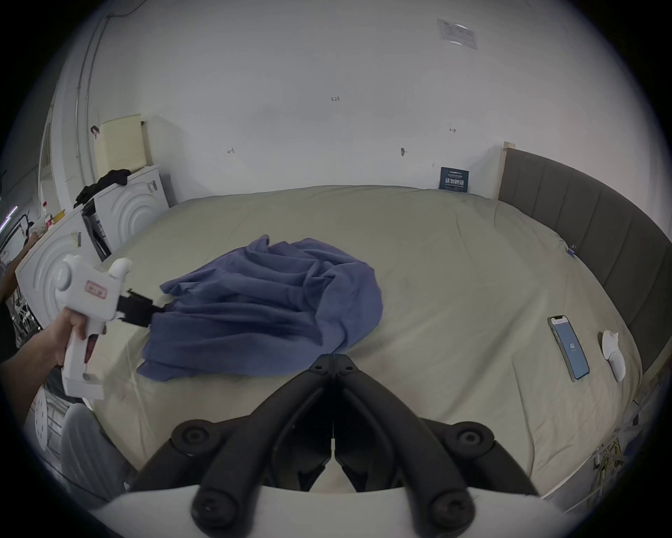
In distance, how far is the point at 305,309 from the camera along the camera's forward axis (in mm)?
251

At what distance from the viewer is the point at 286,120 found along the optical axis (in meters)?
0.830

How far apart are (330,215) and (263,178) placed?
0.698 meters

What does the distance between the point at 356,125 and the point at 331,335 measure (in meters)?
1.002

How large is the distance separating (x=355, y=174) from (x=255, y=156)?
58.3 centimetres

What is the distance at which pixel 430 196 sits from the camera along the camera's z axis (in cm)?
77.1

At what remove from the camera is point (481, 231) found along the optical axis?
19.02 inches

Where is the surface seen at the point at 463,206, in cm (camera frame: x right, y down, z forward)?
(50.7, -25.2, 66.5)

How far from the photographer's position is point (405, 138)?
0.829 metres

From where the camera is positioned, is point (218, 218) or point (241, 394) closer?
point (241, 394)

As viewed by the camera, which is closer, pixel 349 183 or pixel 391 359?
pixel 391 359

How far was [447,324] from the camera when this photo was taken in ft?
0.856

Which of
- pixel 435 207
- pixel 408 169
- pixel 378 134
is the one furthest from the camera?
pixel 408 169

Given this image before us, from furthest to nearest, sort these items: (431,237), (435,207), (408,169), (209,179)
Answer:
(209,179) > (408,169) > (435,207) > (431,237)

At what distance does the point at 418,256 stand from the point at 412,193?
0.527 meters

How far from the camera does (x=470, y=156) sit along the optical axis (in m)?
0.805

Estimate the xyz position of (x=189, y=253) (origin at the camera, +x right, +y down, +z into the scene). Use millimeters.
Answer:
(-419, -46, 470)

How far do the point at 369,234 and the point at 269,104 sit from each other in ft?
3.085

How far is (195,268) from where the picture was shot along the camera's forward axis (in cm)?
40.8

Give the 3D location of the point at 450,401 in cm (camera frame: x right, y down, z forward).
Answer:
(13.3, 15.4, 17.3)

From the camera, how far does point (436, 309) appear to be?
28.5cm

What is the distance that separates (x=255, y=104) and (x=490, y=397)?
1365mm

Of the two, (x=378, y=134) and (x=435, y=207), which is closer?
(x=435, y=207)
